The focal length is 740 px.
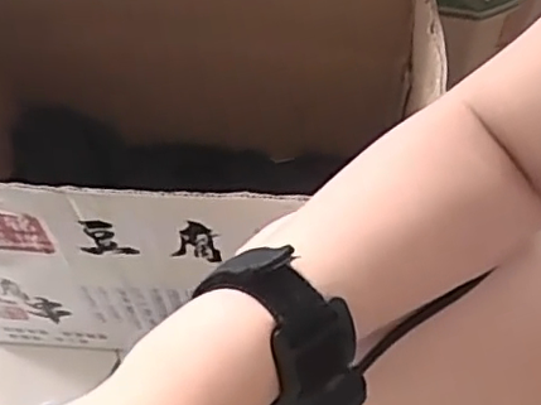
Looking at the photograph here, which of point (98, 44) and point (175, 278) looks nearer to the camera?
point (175, 278)

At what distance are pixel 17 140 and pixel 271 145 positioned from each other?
287 millimetres

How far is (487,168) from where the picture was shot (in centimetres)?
32.7

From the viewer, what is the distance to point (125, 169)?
2.828 ft

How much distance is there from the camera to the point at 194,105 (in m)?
0.82

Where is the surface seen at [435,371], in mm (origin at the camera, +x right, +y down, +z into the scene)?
(83, 85, 376)

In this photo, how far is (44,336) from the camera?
31.97 inches

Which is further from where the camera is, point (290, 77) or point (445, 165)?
point (290, 77)

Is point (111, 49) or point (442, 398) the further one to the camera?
point (111, 49)

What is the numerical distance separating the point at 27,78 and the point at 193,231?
0.31m

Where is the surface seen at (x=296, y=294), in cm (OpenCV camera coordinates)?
(0.9, 3.2, 26.3)

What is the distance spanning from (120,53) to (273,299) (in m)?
0.54

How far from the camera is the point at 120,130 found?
85.3 centimetres

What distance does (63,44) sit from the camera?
0.74m

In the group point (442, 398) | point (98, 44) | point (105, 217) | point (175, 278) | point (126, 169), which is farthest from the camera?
point (126, 169)

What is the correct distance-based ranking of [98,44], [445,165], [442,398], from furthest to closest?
[98,44] → [442,398] → [445,165]

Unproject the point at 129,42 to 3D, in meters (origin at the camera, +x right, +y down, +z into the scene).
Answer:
(-0.139, -0.158, 0.730)

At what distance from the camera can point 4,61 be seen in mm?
749

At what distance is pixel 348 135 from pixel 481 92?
51.0cm

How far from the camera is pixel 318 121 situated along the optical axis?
83.9cm

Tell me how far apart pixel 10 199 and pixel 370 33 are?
14.84 inches

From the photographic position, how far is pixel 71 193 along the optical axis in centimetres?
54.6

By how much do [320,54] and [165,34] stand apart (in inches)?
6.21
